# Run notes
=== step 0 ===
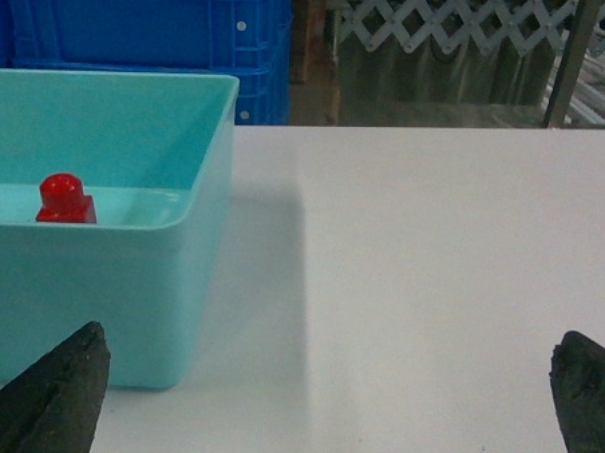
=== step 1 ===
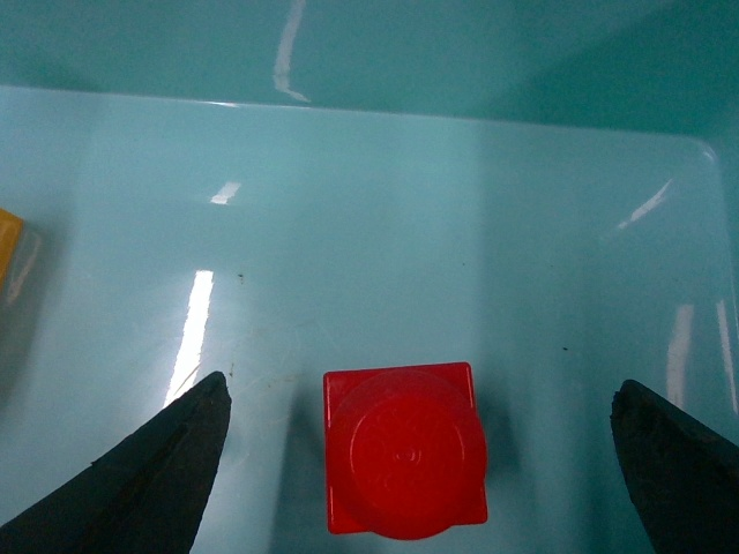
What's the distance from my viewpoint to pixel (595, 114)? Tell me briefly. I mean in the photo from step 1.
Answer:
Roughly 14.4 cm from the viewpoint.
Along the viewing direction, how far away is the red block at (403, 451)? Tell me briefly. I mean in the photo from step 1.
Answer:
The depth is 7.3 cm.
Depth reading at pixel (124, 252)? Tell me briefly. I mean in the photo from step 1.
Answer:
13.6 cm from the camera.
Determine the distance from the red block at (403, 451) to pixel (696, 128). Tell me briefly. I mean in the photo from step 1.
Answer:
Best guess: 14.3 cm.
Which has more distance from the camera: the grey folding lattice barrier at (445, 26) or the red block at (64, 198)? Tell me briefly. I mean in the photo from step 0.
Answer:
The grey folding lattice barrier is the more distant one.
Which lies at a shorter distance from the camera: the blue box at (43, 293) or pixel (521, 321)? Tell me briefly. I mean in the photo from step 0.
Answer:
The blue box at (43, 293) is in front.
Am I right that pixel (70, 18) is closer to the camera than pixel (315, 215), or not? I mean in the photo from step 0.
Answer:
Nope.
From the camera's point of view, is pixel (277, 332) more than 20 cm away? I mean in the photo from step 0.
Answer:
Yep.
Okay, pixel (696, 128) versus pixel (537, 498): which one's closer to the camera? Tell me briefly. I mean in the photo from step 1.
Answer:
It's pixel (537, 498).
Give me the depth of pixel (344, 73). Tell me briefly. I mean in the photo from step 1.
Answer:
That's 14.0 cm.
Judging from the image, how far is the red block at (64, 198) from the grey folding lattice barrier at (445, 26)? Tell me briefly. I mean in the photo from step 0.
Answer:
Approximately 141.1 cm.
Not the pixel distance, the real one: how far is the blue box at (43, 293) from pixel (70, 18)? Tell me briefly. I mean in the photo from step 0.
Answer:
approx 48.5 cm
